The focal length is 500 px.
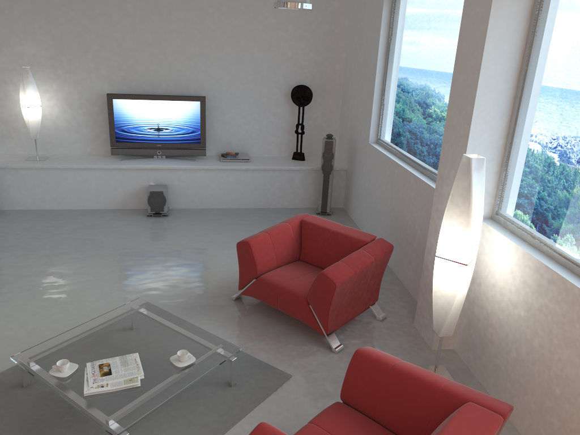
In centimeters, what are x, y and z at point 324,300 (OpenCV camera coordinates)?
(28, 68, 410)

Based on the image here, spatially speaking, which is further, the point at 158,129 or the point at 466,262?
the point at 158,129

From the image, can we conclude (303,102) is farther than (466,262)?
Yes

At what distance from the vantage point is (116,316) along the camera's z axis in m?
4.01

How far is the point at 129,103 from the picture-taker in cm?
706

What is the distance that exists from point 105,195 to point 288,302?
3922 mm

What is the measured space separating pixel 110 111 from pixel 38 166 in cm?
121

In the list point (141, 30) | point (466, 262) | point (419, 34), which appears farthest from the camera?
point (141, 30)

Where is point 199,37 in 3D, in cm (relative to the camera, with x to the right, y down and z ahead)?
(-129, -256, 713)

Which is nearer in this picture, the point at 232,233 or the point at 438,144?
the point at 438,144

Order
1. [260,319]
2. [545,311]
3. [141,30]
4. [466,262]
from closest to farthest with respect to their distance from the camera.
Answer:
[545,311] → [466,262] → [260,319] → [141,30]

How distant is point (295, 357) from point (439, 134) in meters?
2.50

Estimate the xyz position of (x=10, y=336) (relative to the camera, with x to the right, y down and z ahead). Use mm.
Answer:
(-2331, 990, 4189)

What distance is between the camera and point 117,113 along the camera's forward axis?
7081 mm

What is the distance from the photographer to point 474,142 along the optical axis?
3.69 m

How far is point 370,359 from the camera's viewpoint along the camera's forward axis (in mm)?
3011

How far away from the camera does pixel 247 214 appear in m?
7.25

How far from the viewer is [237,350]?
3668 mm

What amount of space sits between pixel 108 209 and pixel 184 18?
290cm

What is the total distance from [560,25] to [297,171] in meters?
4.57

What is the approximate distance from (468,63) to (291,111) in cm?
427

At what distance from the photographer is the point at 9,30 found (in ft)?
22.1

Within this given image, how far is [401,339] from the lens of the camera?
4427mm
